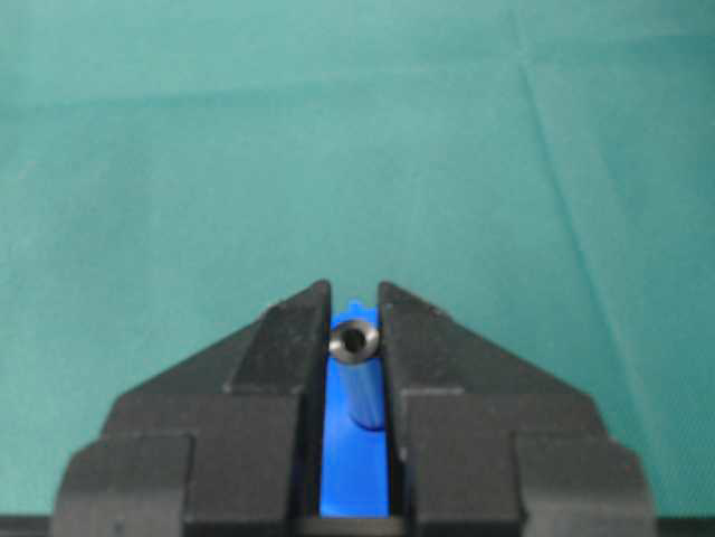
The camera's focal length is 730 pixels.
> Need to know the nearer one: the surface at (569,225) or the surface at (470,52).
The surface at (569,225)
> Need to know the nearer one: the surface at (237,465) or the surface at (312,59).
The surface at (237,465)
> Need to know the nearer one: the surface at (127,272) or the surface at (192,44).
The surface at (127,272)
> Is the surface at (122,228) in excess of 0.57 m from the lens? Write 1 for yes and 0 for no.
0
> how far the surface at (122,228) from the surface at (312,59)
0.110 m
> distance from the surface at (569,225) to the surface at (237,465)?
0.216 m
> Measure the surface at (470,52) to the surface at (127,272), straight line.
0.171 m
